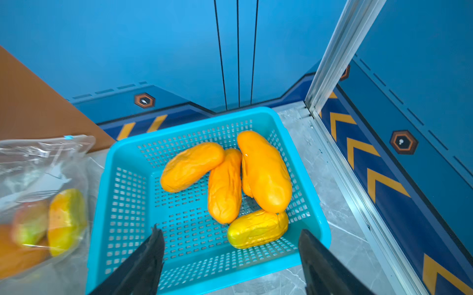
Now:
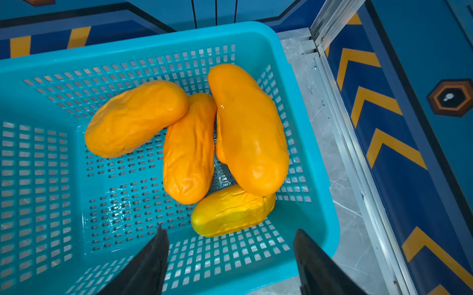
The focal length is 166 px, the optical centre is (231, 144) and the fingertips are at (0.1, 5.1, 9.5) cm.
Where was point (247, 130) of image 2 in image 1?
[262, 168]
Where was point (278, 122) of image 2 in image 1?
[282, 163]
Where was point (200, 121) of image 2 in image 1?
[231, 165]
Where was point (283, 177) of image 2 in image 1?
[289, 197]
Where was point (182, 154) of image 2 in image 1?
[221, 187]
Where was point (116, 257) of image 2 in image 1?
[171, 267]
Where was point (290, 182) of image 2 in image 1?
[296, 205]
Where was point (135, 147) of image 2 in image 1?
[188, 185]
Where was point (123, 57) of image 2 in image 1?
[187, 131]
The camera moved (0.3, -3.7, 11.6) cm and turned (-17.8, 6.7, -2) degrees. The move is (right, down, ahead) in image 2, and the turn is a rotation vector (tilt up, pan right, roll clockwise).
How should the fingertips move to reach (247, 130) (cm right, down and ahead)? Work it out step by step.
Same point in image 1: (262, 168)
Lens distortion: small, but non-square pixels can throw off triangulation
Estimated depth: about 17.8 cm
Right of the camera = (x - centre x) * depth / focal length = (247 - 231) * 17.8 / 166 = 1.7 cm
Down from the camera = (y - centre y) * depth / focal length = (130 - 144) * 17.8 / 166 = -1.5 cm
From the fingertips = (right, down, depth) - fingertips = (1.7, -1.5, 17.8) - (0.1, 5.1, 9.5) = (1.6, -6.6, 8.3) cm
Between the fingers? no
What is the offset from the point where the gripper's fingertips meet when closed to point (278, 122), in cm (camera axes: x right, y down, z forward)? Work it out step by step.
Same point in image 1: (282, 163)
Lens distortion: small
With the camera's turn undone = (282, 163) rotated by (17.8, -6.7, 2) degrees = (262, 112)
Disparity in x = 262 - 278 = -16 px
Pixels from centre = 262 - 231 = 31 px
Depth = (focal length * move right - pixels from centre * move ahead) / disparity = (166 * 0.3 - 31 * 11.6) / (-16) = (49.8 - 359.6) / (-16) = -309.8 / (-16) = 19.4 cm
Right of the camera: about 5.5 cm
Down from the camera: about -2.3 cm
From the fingertips = (right, down, depth) - fingertips = (5.5, -2.3, 19.4) - (0.1, 5.1, 9.5) = (5.4, -7.4, 9.9) cm
Between the fingers? no
